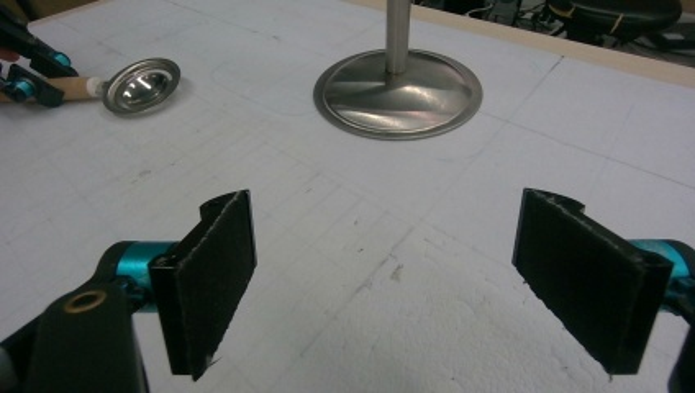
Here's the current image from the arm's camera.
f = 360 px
Which is closer to the camera if you compare pixel <358, 64> and pixel <308, 266>?
Pixel <308, 266>.
I'd like the distance from the camera to pixel <63, 169>.
Roughly 27.4cm.
Please tell me the depth of pixel <364, 339> as seen from the camera.
Roughly 17.0cm.
How far away does pixel <600, 40> sit from the point where this was shot?
Roughly 91.1cm.
Where along the depth axis is pixel <36, 153>, counting from the camera?
Roughly 29.0cm.
Give the 3D distance separating pixel <308, 266> and pixel <364, 339>.
Roughly 5.1cm.
